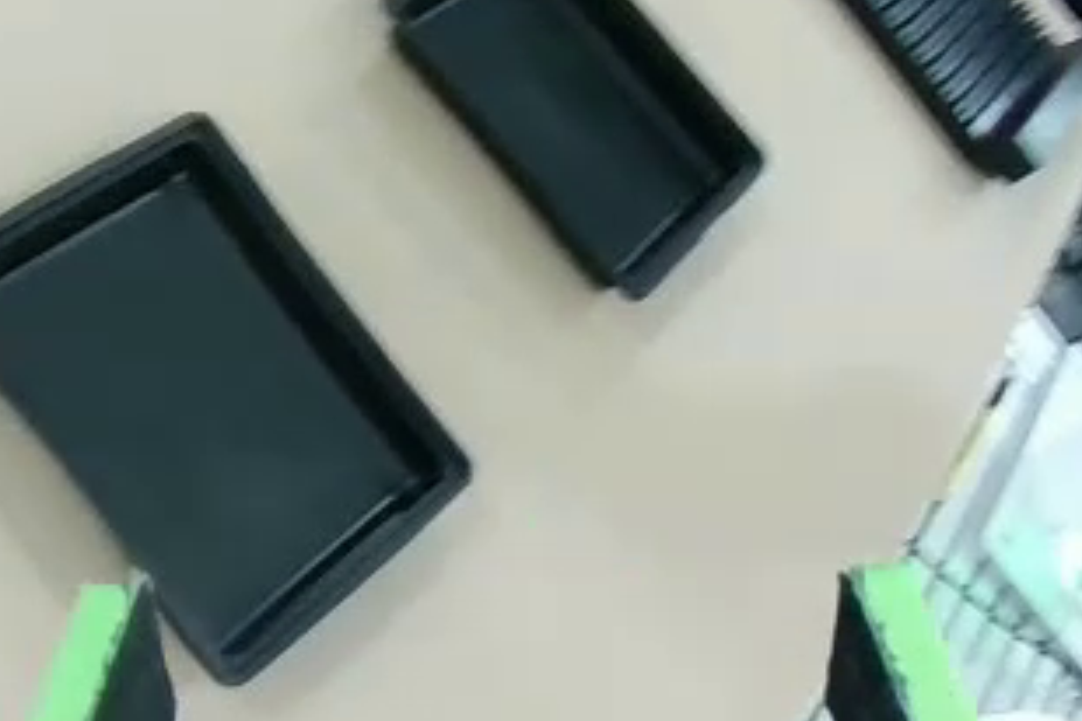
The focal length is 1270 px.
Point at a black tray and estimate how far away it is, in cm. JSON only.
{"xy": [145, 313], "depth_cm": 49.0}
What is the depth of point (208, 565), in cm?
45.8
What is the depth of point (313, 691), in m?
0.459
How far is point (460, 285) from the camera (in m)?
0.575
